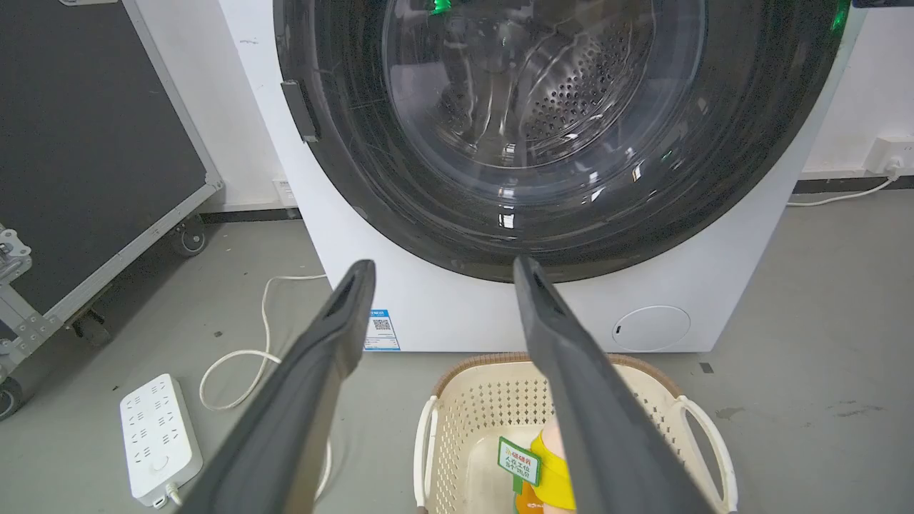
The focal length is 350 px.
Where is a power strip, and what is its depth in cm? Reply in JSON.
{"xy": [160, 441], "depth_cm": 55.4}
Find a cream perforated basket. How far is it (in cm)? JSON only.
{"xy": [490, 402], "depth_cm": 49.0}
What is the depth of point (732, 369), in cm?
56.4
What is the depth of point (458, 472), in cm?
45.1
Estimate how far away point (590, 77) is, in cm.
37.2
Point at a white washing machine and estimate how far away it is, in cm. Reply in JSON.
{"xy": [579, 133], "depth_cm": 40.7}
